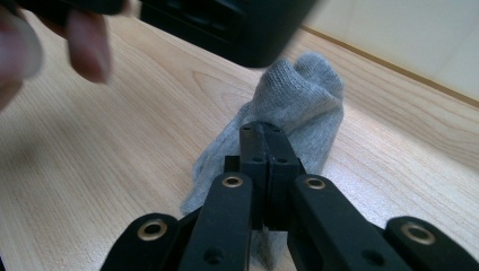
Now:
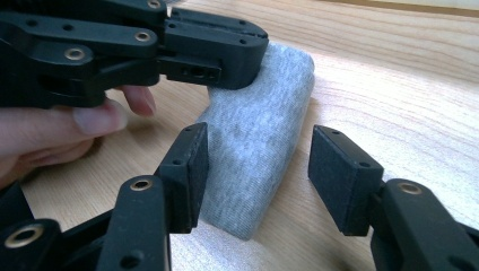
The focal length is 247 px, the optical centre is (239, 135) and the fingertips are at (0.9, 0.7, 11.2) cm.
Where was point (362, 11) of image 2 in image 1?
[357, 60]
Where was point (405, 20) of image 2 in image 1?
[391, 79]
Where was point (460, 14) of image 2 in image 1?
[433, 87]
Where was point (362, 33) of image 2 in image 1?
[355, 80]
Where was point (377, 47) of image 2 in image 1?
[366, 97]
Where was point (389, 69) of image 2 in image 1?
[373, 119]
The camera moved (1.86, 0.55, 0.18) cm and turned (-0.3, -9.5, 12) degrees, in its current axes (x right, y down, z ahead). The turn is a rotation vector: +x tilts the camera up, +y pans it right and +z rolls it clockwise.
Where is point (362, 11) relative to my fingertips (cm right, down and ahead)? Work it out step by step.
In image 1: (357, 60)
Lens distortion: small
Without the rotation = (357, 60) rotated by (0.3, 9.5, -12) degrees = (391, 22)
Shift in x = 391 - 362 = 29 px
Pixels from centre = 391 - 239 = 152 px
Depth = (focal length · move right - pixels from centre · move ahead) / shift = (247 · 1.86 - 152 · 0.18) / 29 = (459.42 - 27.36) / 29 = 432.06 / 29 = 14.9 cm
Right of the camera = (x - centre x) · depth / focal length = (362 - 239) · 14.9 / 247 = 7.4 cm
Down from the camera = (y - centre y) · depth / focal length = (11 - 135) · 14.9 / 247 = -7.5 cm
From the fingertips = (right, down, depth) - fingertips = (7.4, -7.5, 14.9) - (0.9, 0.7, 11.2) = (6.5, -8.2, 3.7) cm
If I closed now, would that point be between the fingertips? no
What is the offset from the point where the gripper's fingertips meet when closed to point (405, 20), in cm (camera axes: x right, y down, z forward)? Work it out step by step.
In image 1: (391, 79)
Lens distortion: small
Without the rotation = (391, 79) rotated by (0.3, 9.5, -12) degrees = (436, 32)
Shift in x = 436 - 405 = 31 px
Pixels from centre = 436 - 239 = 197 px
Depth = (focal length · move right - pixels from centre · move ahead) / shift = (247 · 1.86 - 197 · 0.18) / 31 = (459.42 - 35.46) / 31 = 423.96 / 31 = 13.7 cm
Right of the camera = (x - centre x) · depth / focal length = (405 - 239) · 13.7 / 247 = 9.2 cm
Down from the camera = (y - centre y) · depth / focal length = (20 - 135) · 13.7 / 247 = -6.4 cm
From the fingertips = (right, down, depth) - fingertips = (9.2, -6.4, 13.7) - (0.9, 0.7, 11.2) = (8.3, -7.1, 2.5) cm
If I closed now, would that point be between the fingertips? no
